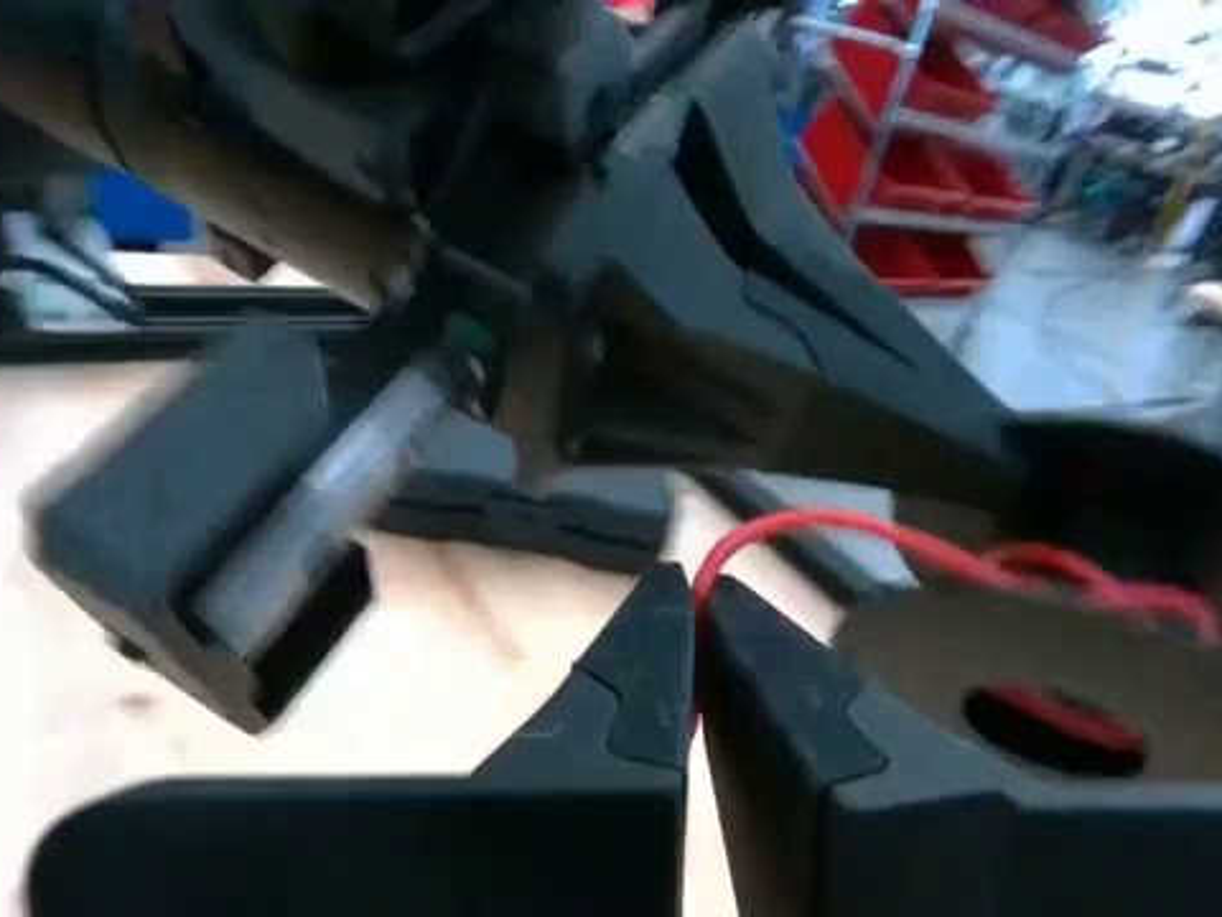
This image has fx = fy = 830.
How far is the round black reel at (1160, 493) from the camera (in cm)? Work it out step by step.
True size: about 2.5 cm
Endpoints: (1127, 578), (1183, 436)
Apparent size = sqrt((1183 - 1127)^2 + (578 - 436)^2) = 153 px
Distance = focal length * true size / apparent size = 830 * 2.5 / 153 = 13.6 cm
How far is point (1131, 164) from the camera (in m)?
4.591
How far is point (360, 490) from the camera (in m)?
0.114
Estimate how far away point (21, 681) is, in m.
0.284
